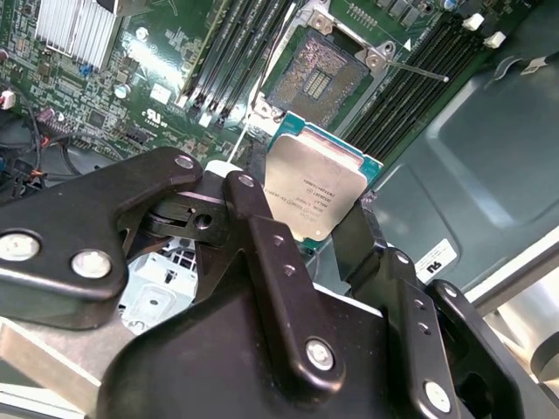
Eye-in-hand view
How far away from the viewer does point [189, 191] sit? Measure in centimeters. 10.0 centimeters, roughly.
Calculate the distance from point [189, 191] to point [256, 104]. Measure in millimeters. 174 millimeters or so.
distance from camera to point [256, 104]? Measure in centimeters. Roughly 25.7 centimeters.
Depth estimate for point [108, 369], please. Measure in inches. 2.1 inches.
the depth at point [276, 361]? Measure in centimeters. Its depth is about 6.0 centimeters.
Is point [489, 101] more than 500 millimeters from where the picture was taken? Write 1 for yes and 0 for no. 0
